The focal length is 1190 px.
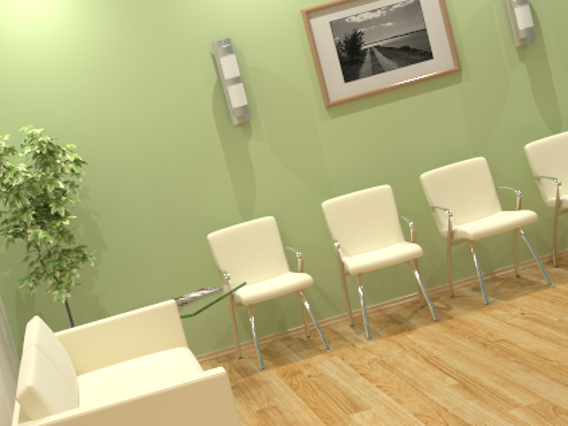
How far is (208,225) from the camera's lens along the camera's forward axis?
8264mm

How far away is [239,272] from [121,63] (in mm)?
1629

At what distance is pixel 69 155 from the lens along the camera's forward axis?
7.47 meters

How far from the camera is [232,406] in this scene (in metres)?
4.62

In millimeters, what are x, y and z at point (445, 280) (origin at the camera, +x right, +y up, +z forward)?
(1137, -481, 8615)

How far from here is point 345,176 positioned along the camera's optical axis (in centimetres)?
843

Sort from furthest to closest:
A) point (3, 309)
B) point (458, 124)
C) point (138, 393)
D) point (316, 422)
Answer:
point (458, 124) → point (3, 309) → point (316, 422) → point (138, 393)

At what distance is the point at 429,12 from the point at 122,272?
2786 mm

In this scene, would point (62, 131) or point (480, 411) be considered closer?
point (480, 411)

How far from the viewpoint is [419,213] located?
855 cm

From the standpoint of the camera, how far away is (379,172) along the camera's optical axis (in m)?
8.47

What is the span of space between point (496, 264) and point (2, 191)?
359cm

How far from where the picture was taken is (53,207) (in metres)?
7.34

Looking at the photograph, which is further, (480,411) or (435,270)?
(435,270)

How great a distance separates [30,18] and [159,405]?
13.6 ft

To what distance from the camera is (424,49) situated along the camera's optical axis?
27.8ft

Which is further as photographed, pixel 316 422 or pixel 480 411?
pixel 316 422

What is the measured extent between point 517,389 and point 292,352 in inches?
87.9

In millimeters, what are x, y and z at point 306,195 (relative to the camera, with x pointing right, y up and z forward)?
(154, 120, 8389)

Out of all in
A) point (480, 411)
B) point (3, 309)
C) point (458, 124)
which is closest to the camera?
point (480, 411)

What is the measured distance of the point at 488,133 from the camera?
8.61 metres

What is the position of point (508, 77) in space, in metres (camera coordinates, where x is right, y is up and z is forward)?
(1.56, 0.95, 8.60)

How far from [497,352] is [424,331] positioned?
94cm
